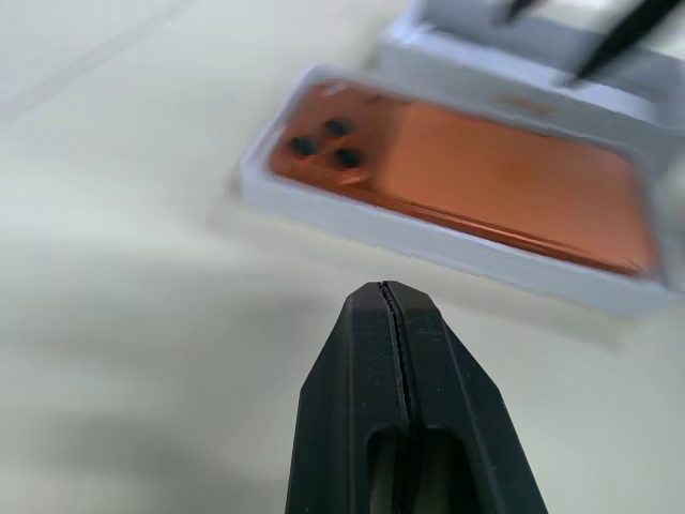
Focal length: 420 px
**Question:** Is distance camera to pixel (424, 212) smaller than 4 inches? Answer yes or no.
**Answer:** no

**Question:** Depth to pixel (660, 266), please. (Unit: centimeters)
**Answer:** 16.7

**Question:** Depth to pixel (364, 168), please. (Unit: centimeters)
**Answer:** 17.2

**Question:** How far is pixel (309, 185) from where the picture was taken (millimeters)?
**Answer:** 170

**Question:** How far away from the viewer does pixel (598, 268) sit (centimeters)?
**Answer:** 15.9

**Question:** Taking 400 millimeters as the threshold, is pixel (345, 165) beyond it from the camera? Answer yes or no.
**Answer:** no

